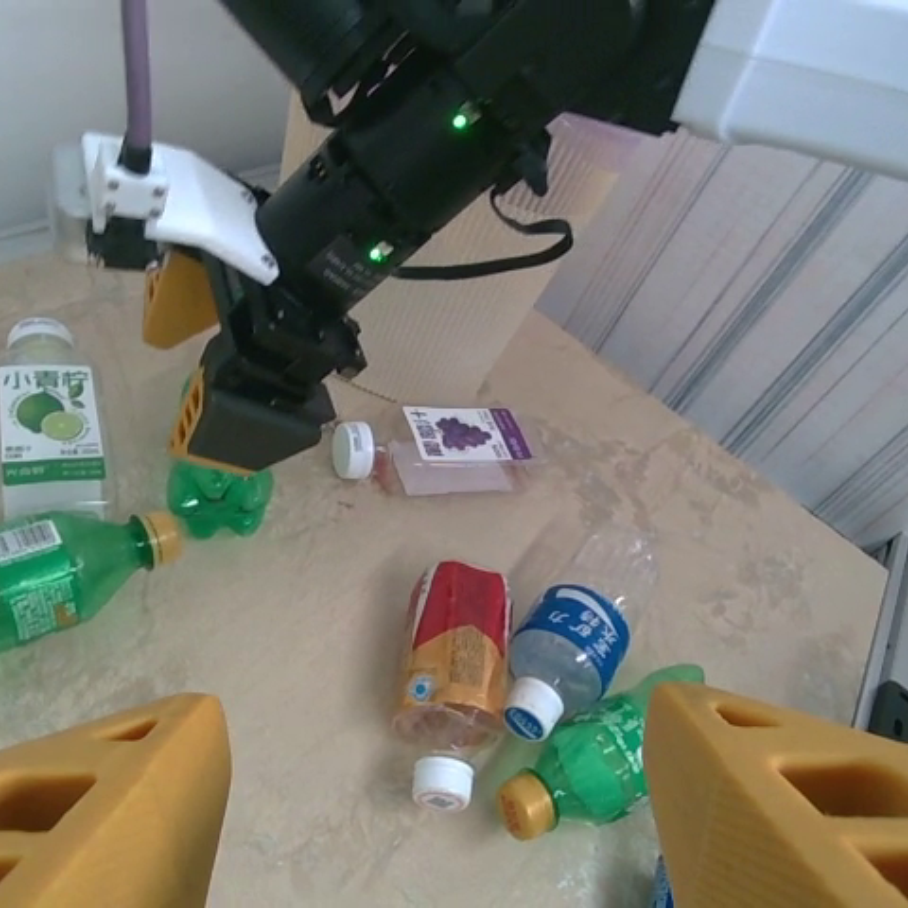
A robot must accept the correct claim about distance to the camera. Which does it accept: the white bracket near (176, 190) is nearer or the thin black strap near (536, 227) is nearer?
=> the white bracket is nearer
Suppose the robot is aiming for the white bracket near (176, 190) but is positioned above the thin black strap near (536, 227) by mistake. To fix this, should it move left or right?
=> left
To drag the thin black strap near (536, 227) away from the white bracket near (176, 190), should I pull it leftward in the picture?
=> no
